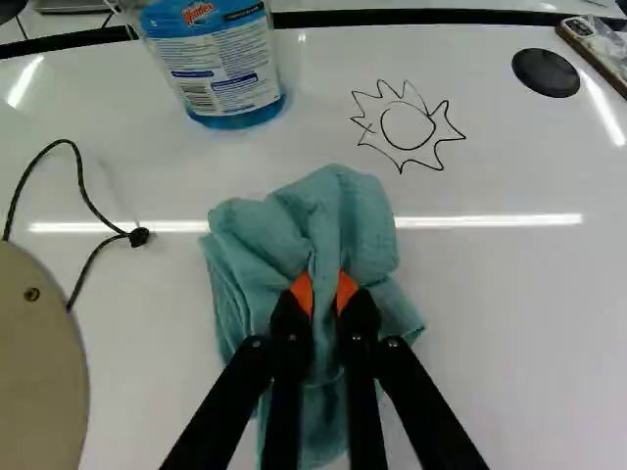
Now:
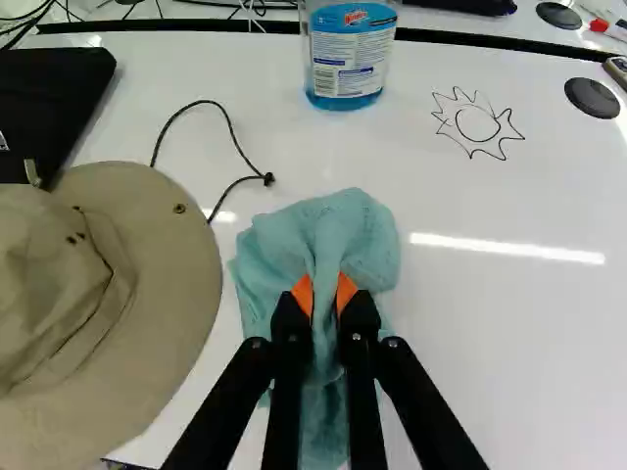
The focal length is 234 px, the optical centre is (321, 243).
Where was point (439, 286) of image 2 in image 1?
hidden
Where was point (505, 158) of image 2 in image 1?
[442, 167]
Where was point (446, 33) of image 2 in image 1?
[366, 12]
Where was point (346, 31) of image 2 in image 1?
[194, 33]
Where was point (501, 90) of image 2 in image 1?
[435, 77]
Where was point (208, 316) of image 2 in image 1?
[73, 438]
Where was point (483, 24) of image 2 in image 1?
out of view
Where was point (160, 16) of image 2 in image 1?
[27, 39]
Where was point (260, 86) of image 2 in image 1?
[137, 109]
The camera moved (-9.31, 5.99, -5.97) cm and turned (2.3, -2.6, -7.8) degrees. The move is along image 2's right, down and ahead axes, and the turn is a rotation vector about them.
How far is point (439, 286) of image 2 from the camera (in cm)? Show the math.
Match in image 1: hidden, so can't triangulate
Estimated depth ≈ 24.8 cm
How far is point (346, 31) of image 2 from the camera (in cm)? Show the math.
Match in image 1: (194, 33)
Lens distortion: small
With the camera's turn undone = (194, 33) rotated by (-2.3, 2.6, 7.8) degrees = (239, 40)
Parallax in x = 239 - 346 = -107 px
Pixels from centre = 239 - 321 = -82 px
Depth = (focal length × move right - pixels from centre × move ahead) / parallax = (234 × (-9.31) - (-82) × (-5.97)) / (-107) = (-2178.54 - 489.54) / (-107) = -2668.08 / (-107) = 24.9 cm
